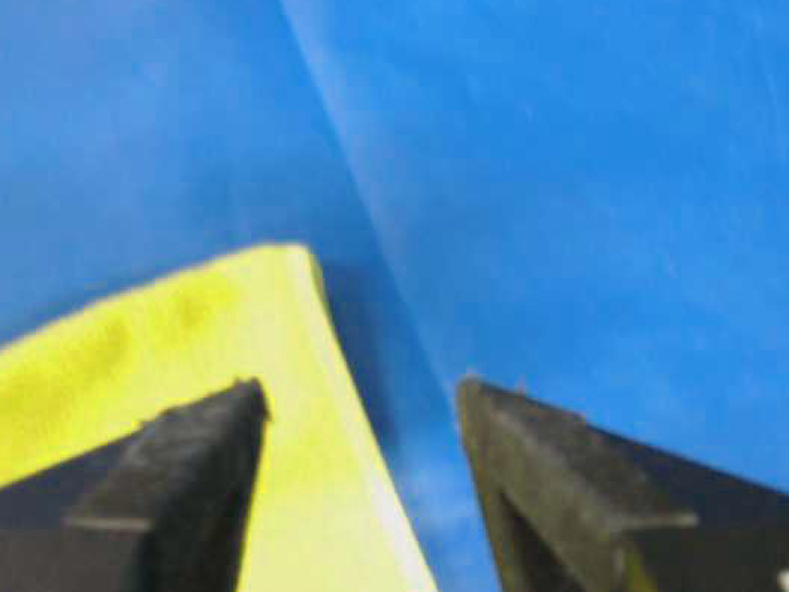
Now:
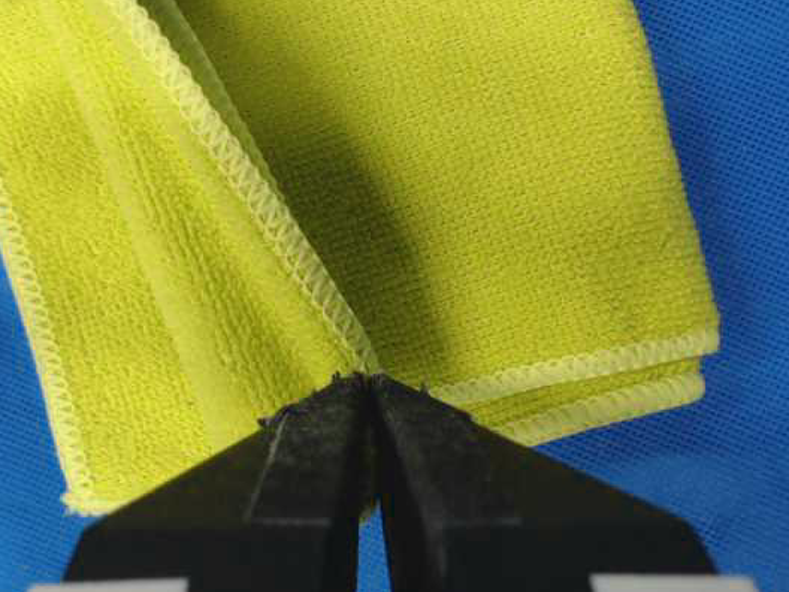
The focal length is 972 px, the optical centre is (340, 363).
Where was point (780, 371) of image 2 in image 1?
out of view
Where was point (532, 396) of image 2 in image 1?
out of view
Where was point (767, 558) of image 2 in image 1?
out of view
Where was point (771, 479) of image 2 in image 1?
out of view
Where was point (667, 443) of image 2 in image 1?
out of view
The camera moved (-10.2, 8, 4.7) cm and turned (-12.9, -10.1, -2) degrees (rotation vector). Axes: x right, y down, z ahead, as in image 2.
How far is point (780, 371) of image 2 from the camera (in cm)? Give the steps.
Match in image 1: out of view, so can't triangulate
Estimated depth ~ 20.5 cm
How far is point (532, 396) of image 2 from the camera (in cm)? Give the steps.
Match in image 1: out of view, so can't triangulate
Estimated depth ~ 19.5 cm
